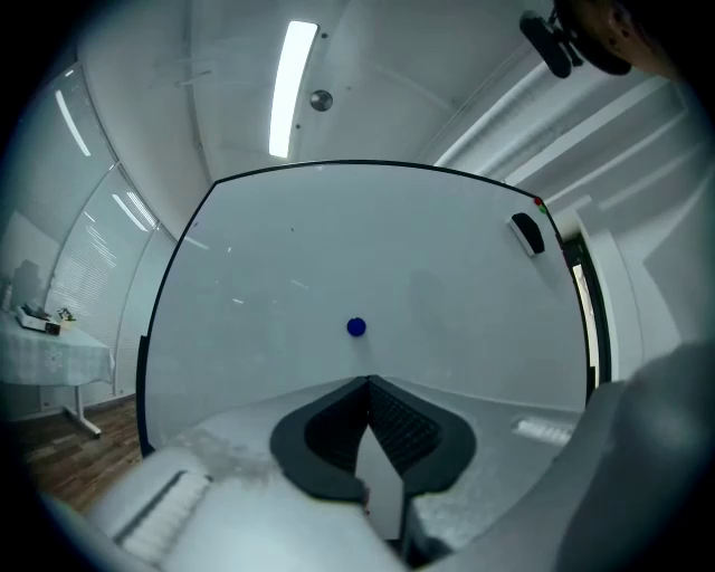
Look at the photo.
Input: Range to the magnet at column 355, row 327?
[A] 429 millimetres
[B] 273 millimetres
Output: [B]
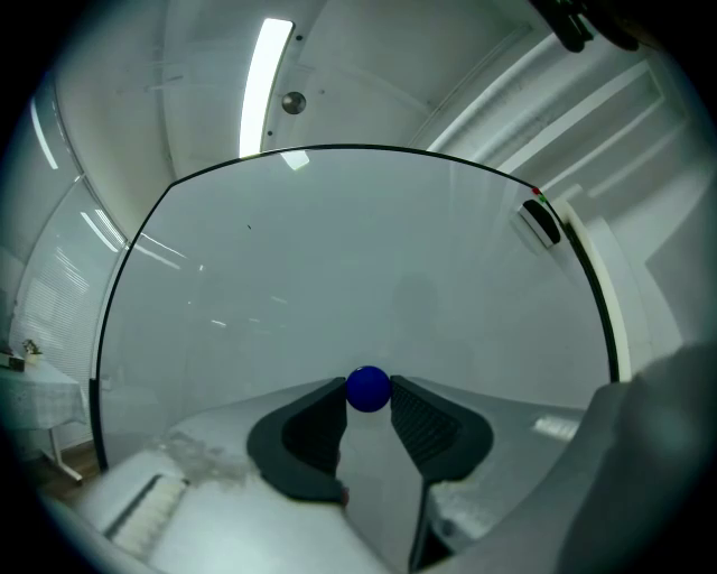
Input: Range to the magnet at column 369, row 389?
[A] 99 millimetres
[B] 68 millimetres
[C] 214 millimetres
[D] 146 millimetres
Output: [A]
